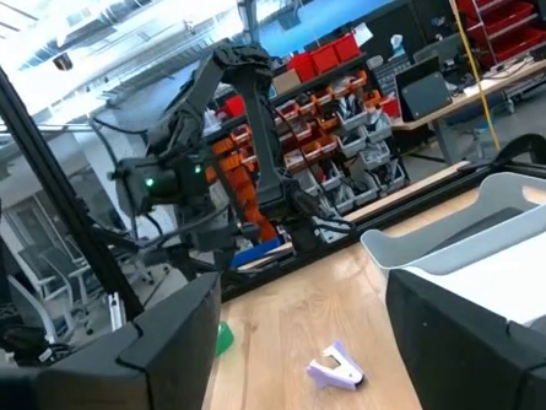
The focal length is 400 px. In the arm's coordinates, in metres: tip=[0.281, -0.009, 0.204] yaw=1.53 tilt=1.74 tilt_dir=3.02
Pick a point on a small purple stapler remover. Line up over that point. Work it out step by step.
Small purple stapler remover: pixel (341, 368)
Spot straight below the gripper: below the picture
Error right in the picture ≈ -0.017 m
Error up in the picture ≈ 0.256 m
Picture right, in the arm's axes = (cos(yaw), sin(yaw)) = (cos(1.53), sin(1.53)) = (0.041, 0.999)
Picture up, in the arm's axes = (-sin(yaw), cos(yaw)) = (-0.999, 0.041)
Move = error right * picture right + error up * picture up = -0.017 * (0.041, 0.999) + 0.256 * (-0.999, 0.041) = (-0.256, -0.006) m
Target = tip + move = (0.281, -0.009) + (-0.256, -0.006) = (0.025, -0.015) m
Distance to move = sqrt((-0.256)^2 + (-0.006)^2) = 0.256 m
Already lined up (within 0.02 m)? 0.256 >= 0.02, so no
